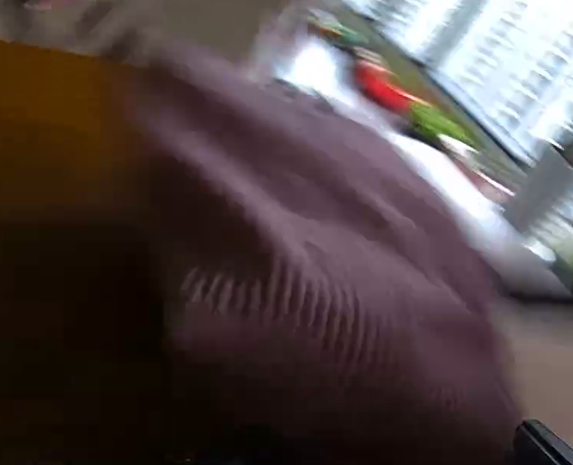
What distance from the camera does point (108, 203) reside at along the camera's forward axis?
0.250 m

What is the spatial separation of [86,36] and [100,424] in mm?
780

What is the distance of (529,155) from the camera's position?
8.352ft

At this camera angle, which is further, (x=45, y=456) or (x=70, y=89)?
(x=70, y=89)

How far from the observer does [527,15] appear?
261.3 centimetres

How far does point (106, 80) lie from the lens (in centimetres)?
34.3

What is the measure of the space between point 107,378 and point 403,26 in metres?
3.556

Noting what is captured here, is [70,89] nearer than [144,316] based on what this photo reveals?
No

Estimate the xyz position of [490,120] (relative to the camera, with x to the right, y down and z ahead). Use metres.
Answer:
(1.026, -0.597, 2.774)

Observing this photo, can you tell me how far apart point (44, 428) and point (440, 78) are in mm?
3206

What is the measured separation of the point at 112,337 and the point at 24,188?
8.6 cm

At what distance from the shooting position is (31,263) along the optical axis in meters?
0.200

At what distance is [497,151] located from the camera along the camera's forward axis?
2.555 m

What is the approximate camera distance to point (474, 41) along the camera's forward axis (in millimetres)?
2905

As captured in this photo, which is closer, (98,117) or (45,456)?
(45,456)

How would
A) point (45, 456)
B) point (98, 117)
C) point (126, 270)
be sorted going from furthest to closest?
point (98, 117), point (126, 270), point (45, 456)

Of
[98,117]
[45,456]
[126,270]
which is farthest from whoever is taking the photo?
[98,117]

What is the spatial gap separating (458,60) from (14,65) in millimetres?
3034

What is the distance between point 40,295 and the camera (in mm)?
190

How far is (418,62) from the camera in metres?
3.200

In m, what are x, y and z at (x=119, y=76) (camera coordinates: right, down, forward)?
(-0.112, -0.102, 0.356)

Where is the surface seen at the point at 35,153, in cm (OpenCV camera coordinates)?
(-12.0, -3.9, 25.2)

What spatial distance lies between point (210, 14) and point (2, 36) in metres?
0.332
